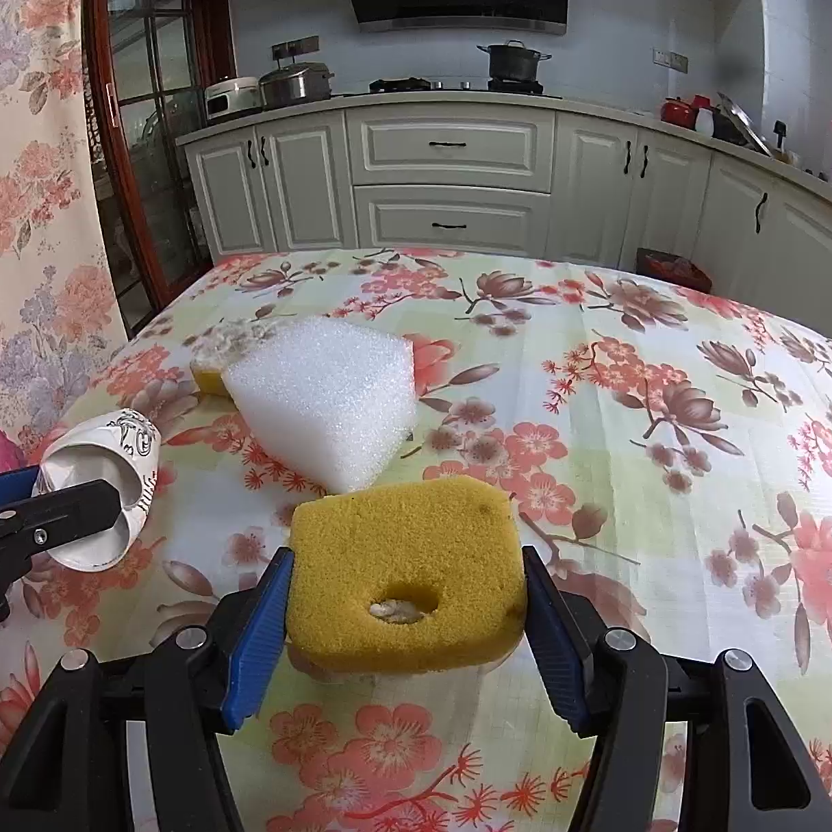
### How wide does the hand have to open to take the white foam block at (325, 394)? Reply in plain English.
About 8.0 centimeters across.

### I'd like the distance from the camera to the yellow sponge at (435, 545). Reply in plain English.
11.1 centimeters, roughly.

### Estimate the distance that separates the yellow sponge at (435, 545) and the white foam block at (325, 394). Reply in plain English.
Approximately 7.7 centimeters.

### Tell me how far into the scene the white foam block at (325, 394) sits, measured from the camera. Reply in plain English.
The depth is 15.8 centimeters.

